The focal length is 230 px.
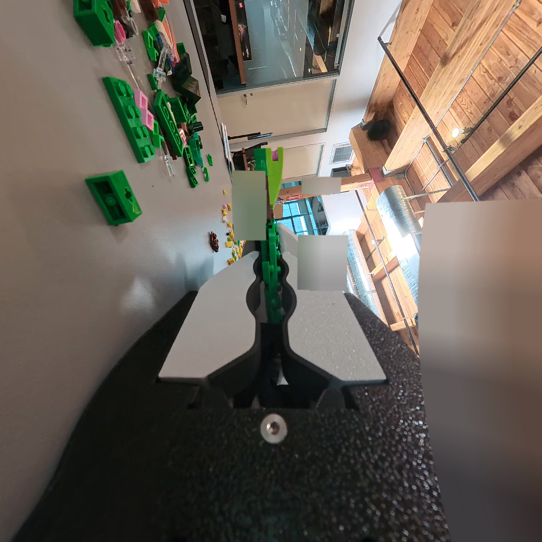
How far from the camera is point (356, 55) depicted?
11.243 ft

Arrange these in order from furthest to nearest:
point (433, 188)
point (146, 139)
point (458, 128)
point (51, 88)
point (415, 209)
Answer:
point (415, 209) → point (433, 188) → point (458, 128) → point (146, 139) → point (51, 88)

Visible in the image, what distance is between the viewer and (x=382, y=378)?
64 mm

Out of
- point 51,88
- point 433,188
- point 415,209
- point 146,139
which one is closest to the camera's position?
point 51,88

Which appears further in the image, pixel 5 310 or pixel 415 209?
pixel 415 209

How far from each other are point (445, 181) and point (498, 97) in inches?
39.63

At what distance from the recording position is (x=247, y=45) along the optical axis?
1.548 m

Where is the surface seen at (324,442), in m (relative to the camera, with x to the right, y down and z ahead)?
(0.011, 0.036, 0.047)

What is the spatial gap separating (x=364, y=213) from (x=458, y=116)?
2.141 m

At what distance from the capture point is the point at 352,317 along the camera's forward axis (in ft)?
0.273

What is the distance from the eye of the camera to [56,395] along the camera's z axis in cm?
5.2

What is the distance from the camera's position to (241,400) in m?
0.170

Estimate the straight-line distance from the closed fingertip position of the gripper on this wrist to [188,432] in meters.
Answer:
0.106

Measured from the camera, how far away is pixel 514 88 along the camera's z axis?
7.344 feet

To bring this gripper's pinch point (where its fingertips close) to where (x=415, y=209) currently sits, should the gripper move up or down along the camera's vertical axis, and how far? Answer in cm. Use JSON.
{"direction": "up", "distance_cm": 103.4}

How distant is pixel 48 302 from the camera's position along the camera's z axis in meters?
0.054

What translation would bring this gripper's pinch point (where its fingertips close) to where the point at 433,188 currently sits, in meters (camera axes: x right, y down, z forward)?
(2.487, -1.259, 3.337)

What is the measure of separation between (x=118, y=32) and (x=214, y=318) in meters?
0.136

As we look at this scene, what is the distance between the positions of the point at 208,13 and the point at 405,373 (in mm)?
2156

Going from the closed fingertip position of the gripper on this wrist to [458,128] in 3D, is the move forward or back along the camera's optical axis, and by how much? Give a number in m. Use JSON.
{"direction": "forward", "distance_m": 2.497}

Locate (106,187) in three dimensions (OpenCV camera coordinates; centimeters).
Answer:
(-5.7, -2.9, 7.9)

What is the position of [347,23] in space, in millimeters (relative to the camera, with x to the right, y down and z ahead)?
(1033, -3323, 3054)

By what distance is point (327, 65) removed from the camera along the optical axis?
3.536m

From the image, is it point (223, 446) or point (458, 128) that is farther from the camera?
point (458, 128)

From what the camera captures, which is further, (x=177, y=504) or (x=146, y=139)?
(x=146, y=139)

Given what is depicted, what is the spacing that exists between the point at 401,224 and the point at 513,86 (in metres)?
1.588

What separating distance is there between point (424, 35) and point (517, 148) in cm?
237.4
